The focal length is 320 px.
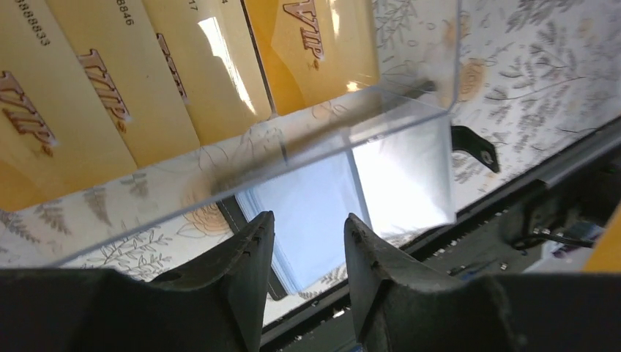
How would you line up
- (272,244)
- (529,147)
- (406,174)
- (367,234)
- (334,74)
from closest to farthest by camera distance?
(367,234), (272,244), (334,74), (406,174), (529,147)

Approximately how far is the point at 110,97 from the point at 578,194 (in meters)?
0.426

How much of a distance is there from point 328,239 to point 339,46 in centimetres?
12.1

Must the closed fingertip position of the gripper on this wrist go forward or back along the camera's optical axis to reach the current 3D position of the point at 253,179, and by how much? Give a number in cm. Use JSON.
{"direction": "forward", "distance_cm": 2.7}

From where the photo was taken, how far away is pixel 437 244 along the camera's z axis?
0.290 meters

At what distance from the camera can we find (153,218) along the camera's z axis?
0.556ft

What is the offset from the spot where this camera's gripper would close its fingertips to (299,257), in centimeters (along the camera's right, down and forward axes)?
(-0.6, 3.2, 5.8)

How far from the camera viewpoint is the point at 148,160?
142 mm

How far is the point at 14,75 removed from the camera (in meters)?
0.113

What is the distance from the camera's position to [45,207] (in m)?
0.146

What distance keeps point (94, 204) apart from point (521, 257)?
41.2 centimetres

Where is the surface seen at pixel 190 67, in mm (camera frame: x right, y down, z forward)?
(-52, -48, 135)

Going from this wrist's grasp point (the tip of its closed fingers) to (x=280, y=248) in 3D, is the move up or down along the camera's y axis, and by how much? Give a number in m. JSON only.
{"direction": "down", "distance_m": 0.025}

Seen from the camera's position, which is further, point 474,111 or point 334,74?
point 474,111

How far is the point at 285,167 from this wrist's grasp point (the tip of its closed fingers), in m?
0.041

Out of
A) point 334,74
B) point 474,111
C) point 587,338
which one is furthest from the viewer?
point 474,111

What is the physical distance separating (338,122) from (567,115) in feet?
0.792

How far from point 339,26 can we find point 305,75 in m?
0.030

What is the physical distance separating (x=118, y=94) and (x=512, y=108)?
10.78 inches

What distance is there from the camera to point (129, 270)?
17.6cm

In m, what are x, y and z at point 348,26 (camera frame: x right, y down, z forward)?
(0.019, -0.080, 0.164)

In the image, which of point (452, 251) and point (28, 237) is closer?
point (28, 237)

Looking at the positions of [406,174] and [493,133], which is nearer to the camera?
[406,174]

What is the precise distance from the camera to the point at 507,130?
26.2 centimetres

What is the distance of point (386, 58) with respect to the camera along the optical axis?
7.39 inches

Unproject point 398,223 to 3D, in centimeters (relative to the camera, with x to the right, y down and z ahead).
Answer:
(6.3, 3.2, 22.9)

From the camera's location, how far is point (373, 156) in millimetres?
199
